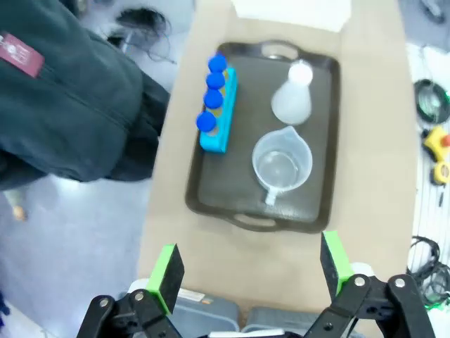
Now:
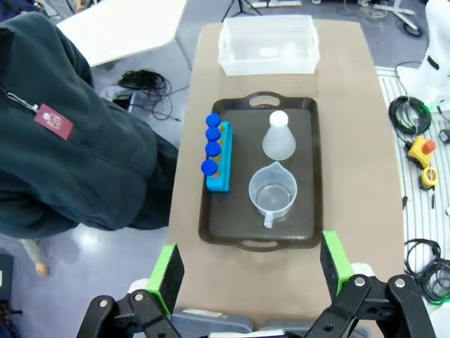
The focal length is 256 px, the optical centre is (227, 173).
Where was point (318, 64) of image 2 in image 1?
[347, 23]
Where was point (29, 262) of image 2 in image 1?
[7, 205]
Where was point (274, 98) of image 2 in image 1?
[291, 50]
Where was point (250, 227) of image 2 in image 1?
[247, 200]
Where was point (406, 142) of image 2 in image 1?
[424, 130]
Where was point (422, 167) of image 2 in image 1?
[435, 160]
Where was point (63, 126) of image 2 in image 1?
[32, 61]
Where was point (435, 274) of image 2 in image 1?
[430, 276]
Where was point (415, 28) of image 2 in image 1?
[438, 14]
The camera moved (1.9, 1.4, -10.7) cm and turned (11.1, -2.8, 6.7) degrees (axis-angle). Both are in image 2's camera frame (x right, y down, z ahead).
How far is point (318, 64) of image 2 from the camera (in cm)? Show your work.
Match in image 1: (347, 23)
Lens distortion: too large to triangulate
Depth by eye ≈ 71.0 cm
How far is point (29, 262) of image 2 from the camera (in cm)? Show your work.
Match in image 1: (7, 205)
Lens distortion: too large to triangulate
Depth by eye ≈ 173.0 cm
